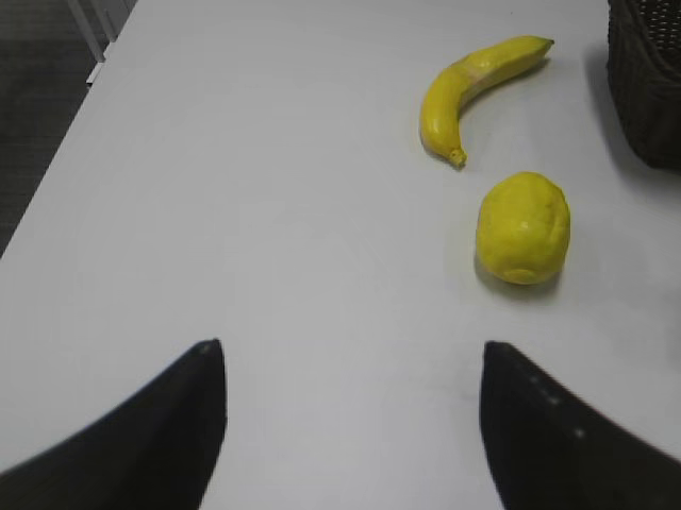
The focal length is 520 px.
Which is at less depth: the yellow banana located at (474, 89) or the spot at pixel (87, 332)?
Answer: The spot at pixel (87, 332), by the look of it.
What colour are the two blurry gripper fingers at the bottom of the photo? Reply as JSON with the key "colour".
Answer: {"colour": "black"}
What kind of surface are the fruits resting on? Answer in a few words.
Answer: A plain white tabletop
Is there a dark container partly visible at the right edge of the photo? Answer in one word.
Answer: Yes
